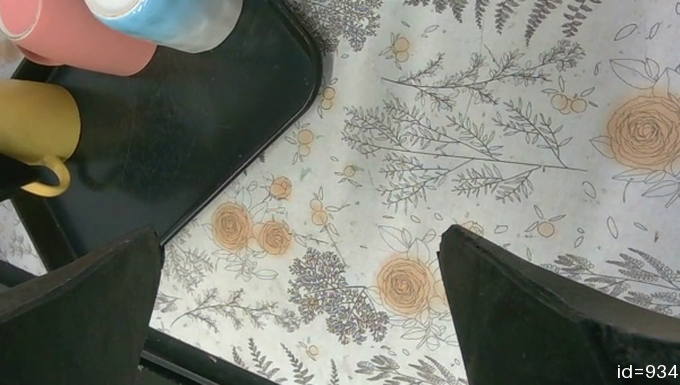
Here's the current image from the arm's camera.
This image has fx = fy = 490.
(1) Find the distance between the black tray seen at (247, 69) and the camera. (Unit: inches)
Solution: 14.9
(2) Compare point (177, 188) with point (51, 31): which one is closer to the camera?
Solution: point (51, 31)
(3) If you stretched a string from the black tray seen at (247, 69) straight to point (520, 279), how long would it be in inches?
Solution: 12.5
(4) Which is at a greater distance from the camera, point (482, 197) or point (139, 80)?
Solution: point (139, 80)
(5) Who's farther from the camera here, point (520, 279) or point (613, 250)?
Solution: point (613, 250)
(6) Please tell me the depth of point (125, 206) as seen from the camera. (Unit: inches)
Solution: 17.3
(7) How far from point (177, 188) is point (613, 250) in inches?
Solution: 12.7
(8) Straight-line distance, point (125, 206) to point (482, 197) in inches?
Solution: 12.3
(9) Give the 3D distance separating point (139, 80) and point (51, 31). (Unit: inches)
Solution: 3.9
